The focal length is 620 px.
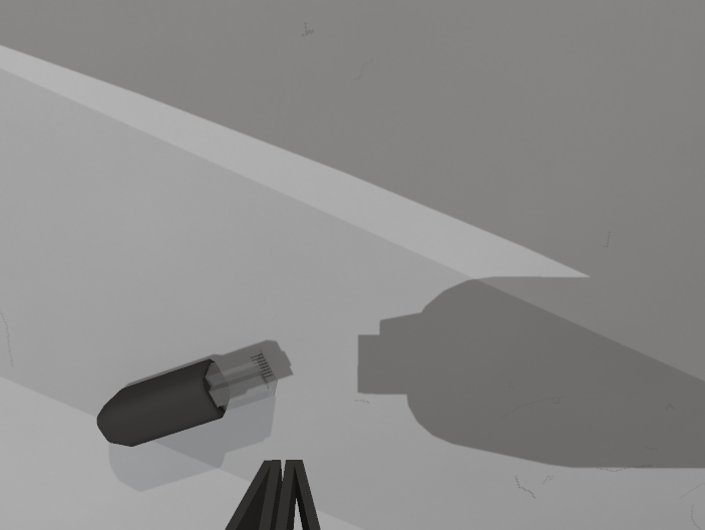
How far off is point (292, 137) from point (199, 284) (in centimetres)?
4.7

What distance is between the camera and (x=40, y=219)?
156mm

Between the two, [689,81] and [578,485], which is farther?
[578,485]

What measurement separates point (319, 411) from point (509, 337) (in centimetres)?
5.8

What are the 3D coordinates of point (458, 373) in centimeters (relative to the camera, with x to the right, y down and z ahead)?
(3.0, 3.0, 17.3)

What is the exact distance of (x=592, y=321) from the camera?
165 mm

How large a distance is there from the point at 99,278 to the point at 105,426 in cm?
4.0

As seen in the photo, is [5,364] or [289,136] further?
[5,364]

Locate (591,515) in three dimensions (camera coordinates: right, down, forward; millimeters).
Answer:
(75, 78, 194)

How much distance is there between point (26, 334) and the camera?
0.17m

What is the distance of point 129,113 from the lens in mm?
145

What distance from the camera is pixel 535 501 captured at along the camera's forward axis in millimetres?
192

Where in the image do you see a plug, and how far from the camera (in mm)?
(186, 398), 160 mm

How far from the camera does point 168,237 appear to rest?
0.16 metres

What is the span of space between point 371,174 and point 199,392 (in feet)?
0.23

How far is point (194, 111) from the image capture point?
0.14m

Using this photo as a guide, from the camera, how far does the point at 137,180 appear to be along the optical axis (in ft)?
0.50

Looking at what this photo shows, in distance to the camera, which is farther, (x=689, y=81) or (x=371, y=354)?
(x=371, y=354)
